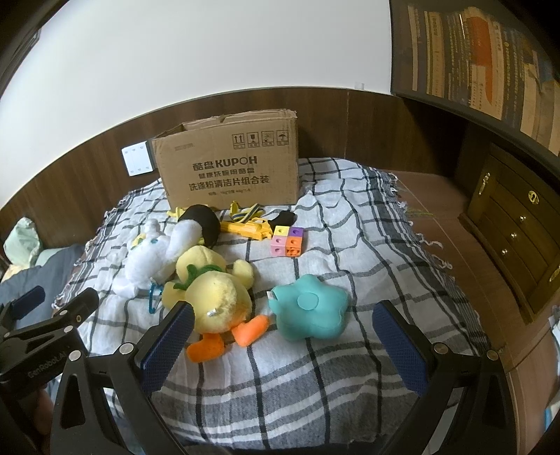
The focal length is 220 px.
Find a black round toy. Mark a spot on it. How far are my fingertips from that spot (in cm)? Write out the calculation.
Where the fingertips would meet: at (284, 300), depth ≈ 12.9 cm
Black round toy: at (205, 218), depth ≈ 28.5 cm
Ahead = object depth - fingertip depth = 28.5 - 12.9 = 15.6 cm
Right of the fingertips ≈ -10.8 cm
Down from the fingertips ≈ -6.7 cm
Straight-line distance = sqrt(ahead^2 + right^2 + down^2) = sqrt(15.6^2 + (-10.8)^2 + (-6.7)^2) = 20.1 cm
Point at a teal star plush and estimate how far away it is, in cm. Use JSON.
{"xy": [310, 310], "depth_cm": 19.7}
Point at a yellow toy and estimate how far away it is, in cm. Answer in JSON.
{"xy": [244, 229], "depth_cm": 31.3}
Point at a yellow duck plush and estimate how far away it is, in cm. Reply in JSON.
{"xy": [210, 293], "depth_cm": 17.2}
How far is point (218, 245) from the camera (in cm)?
30.7
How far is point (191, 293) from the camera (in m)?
0.184
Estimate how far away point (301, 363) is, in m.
0.178
